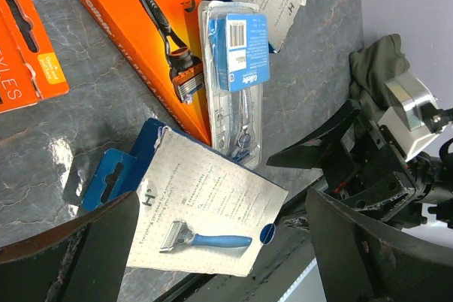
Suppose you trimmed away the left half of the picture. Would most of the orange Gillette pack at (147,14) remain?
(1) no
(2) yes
1
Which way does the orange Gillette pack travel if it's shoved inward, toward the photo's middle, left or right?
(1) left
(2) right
2
